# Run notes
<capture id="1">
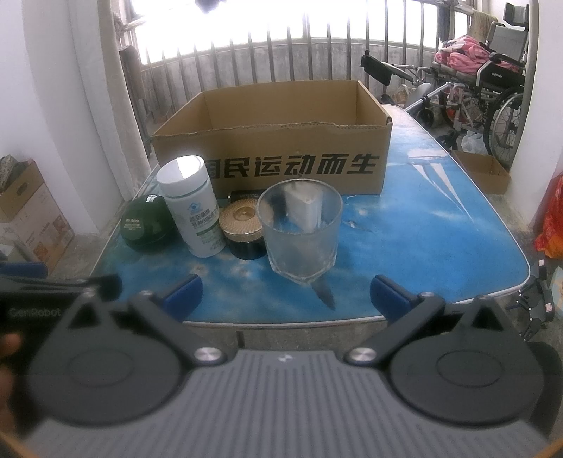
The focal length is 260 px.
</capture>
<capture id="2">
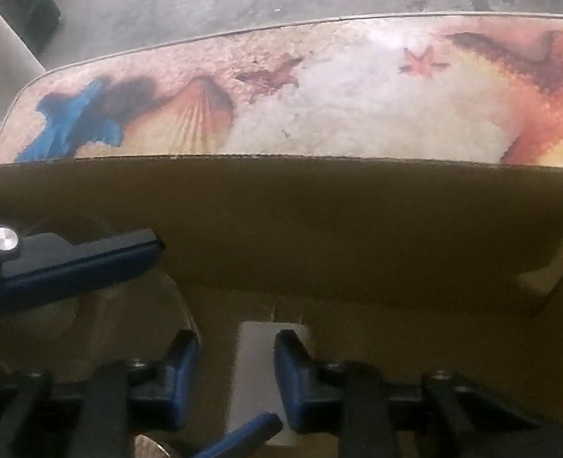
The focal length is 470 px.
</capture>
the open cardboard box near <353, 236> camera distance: 15.9 centimeters
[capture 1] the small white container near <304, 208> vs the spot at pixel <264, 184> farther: the spot at pixel <264, 184>
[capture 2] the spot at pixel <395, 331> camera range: 19.6 centimeters
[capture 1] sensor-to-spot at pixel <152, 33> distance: 160.6 centimeters
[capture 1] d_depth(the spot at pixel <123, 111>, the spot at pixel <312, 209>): 72.5 centimeters
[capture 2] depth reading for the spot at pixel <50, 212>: 18.5 centimeters
